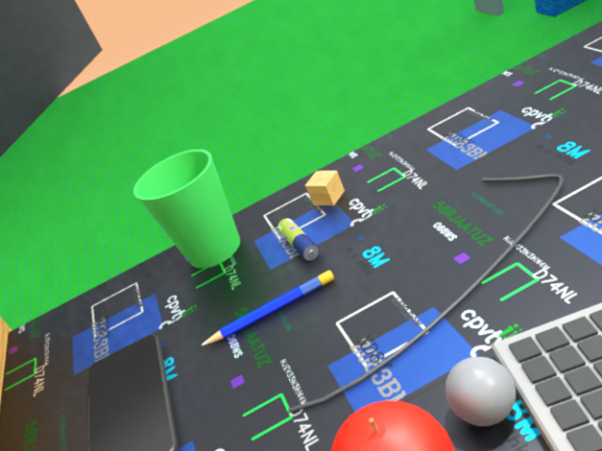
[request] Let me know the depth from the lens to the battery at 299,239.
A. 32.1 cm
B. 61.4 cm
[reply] B
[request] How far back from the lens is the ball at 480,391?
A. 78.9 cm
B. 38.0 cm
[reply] B
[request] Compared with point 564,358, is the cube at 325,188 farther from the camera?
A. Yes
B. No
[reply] A
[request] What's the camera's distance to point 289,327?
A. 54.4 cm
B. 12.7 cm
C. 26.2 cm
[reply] A
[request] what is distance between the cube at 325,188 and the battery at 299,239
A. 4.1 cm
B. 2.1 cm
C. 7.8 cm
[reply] C
